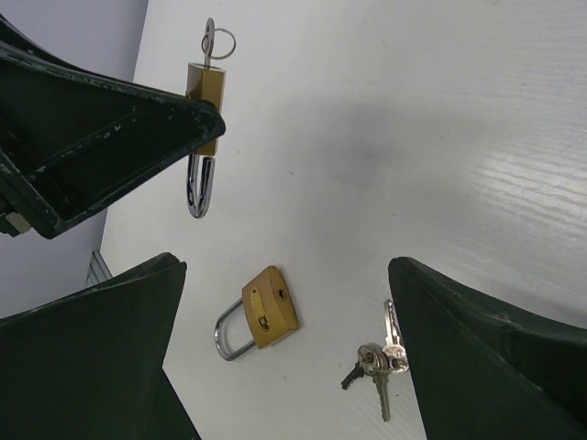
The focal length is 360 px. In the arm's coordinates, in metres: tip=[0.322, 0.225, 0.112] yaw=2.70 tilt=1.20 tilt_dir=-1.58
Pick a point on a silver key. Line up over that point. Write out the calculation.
Silver key: at (394, 348)
Spot straight below the gripper: (415, 264)
Gap right in the image ~ -0.016 m
Gap up in the image ~ -0.052 m
Image right, in the arm's axes = (cos(yaw), sin(yaw)) = (cos(2.70), sin(2.70)) = (-0.904, 0.427)
Image up, in the arm's axes = (-sin(yaw), cos(yaw)) = (-0.427, -0.904)
Move = gap right * image right + gap up * image up = -0.016 * (-0.904, 0.427) + (-0.052) * (-0.427, -0.904) = (0.037, 0.040) m
Target = tip + move = (0.322, 0.225) + (0.037, 0.040) = (0.359, 0.265) m
Length of the move = sqrt(0.037**2 + 0.040**2) = 0.054 m
Already lined up (within 0.02 m)? 0.054 >= 0.02, so no
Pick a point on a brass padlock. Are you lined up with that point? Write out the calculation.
Brass padlock: at (266, 300)
Spot straight below the gripper: (415, 264)
Gap right in the image ~ -0.126 m
Gap up in the image ~ -0.029 m
Image right, in the arm's axes = (cos(yaw), sin(yaw)) = (cos(2.70), sin(2.70)) = (-0.904, 0.427)
Image up, in the arm's axes = (-sin(yaw), cos(yaw)) = (-0.427, -0.904)
Move = gap right * image right + gap up * image up = -0.126 * (-0.904, 0.427) + (-0.029) * (-0.427, -0.904) = (0.126, -0.028) m
Target = tip + move = (0.322, 0.225) + (0.126, -0.028) = (0.448, 0.197) m
Length of the move = sqrt(0.126**2 + (-0.028)**2) = 0.129 m
Lined up (within 0.02 m)? 0.129 >= 0.02, so no
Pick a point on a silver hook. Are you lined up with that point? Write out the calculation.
Silver hook: at (227, 355)
Spot straight below the gripper: (415, 264)
Gap right in the image ~ -0.201 m
Gap up in the image ~ -0.086 m
Image right, in the arm's axes = (cos(yaw), sin(yaw)) = (cos(2.70), sin(2.70)) = (-0.904, 0.427)
Image up, in the arm's axes = (-sin(yaw), cos(yaw)) = (-0.427, -0.904)
Move = gap right * image right + gap up * image up = -0.201 * (-0.904, 0.427) + (-0.086) * (-0.427, -0.904) = (0.218, -0.008) m
Target = tip + move = (0.322, 0.225) + (0.218, -0.008) = (0.540, 0.217) m
Length of the move = sqrt(0.218**2 + (-0.008)**2) = 0.218 m
Lined up (within 0.02 m)? 0.218 >= 0.02, so no
